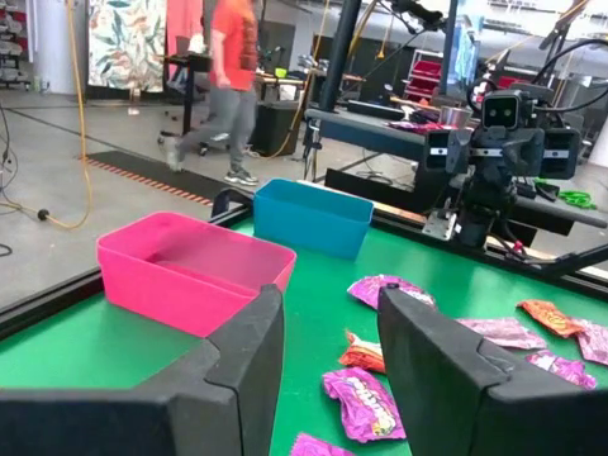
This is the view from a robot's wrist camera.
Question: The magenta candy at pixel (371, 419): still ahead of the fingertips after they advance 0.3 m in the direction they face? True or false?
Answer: false

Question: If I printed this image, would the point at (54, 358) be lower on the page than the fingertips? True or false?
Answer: true

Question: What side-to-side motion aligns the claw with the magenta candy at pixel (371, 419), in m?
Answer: right 0.052 m

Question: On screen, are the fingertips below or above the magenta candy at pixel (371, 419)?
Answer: above

